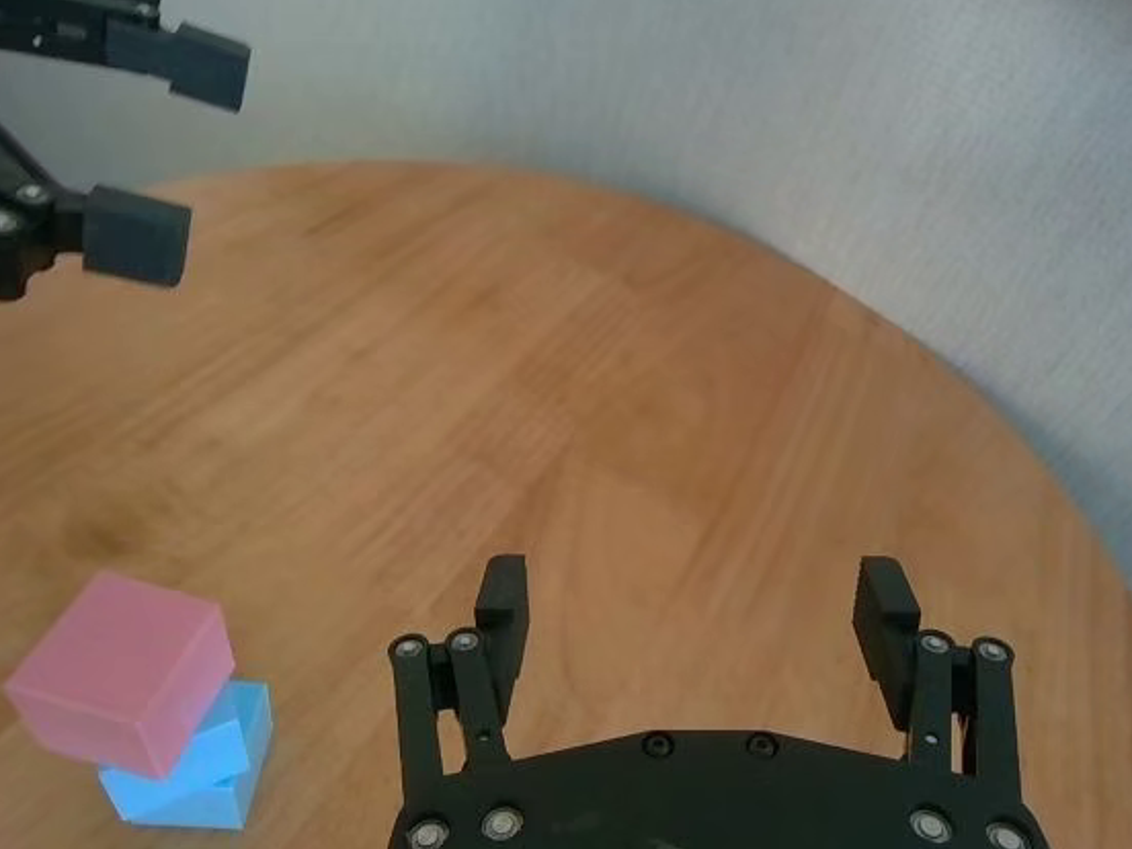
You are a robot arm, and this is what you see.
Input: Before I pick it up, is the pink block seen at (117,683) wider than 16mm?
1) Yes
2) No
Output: 1) Yes
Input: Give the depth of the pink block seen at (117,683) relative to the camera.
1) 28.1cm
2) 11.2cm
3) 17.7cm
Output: 3) 17.7cm
